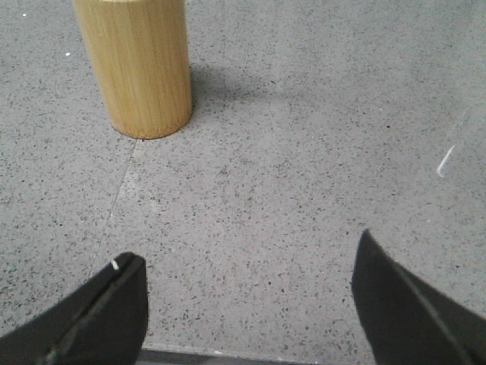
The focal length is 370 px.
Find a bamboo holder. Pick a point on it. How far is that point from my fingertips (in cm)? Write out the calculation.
Where the fingertips would meet: at (250, 276), depth ≈ 11.7 cm
Bamboo holder: at (135, 38), depth ≈ 26.7 cm
Ahead = object depth − fingertip depth = 26.7 − 11.7 = 15.0 cm
Right of the fingertips ≈ -7.7 cm
Down from the fingertips ≈ -12.8 cm
Straight-line distance = √(ahead² + right² + down²) = √(15.0² + (-7.7)² + (-12.8)²) = 21.2 cm
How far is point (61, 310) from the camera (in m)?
0.081
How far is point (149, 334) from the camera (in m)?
0.241
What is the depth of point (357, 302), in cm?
11.1
